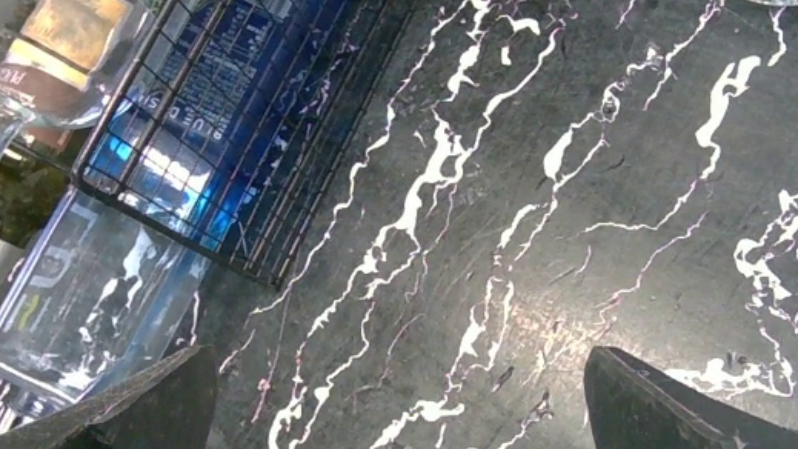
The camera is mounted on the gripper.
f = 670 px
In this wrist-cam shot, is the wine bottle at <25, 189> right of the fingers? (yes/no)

no

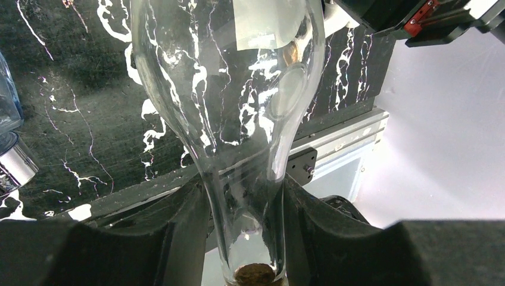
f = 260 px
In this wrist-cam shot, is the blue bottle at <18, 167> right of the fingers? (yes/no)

no

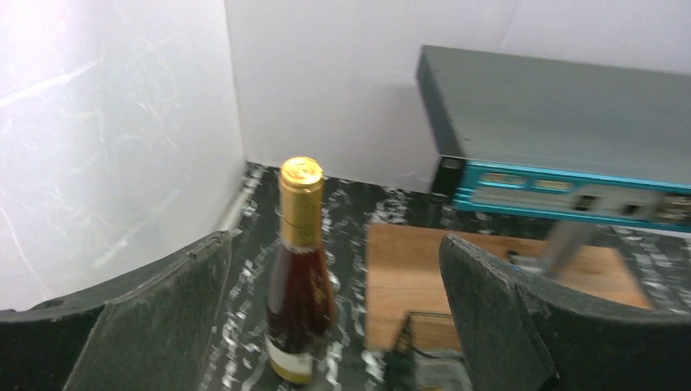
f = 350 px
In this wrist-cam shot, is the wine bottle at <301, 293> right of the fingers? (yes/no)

no

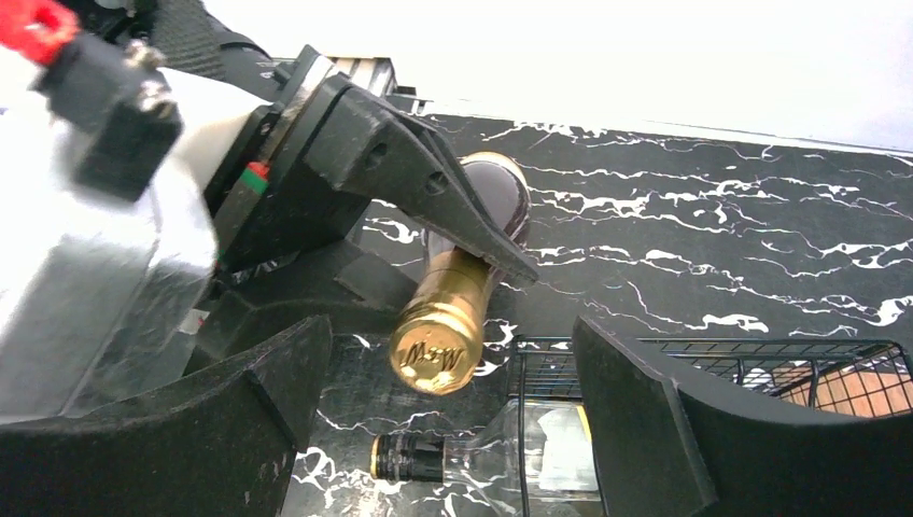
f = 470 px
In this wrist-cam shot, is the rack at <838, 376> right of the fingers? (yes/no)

yes

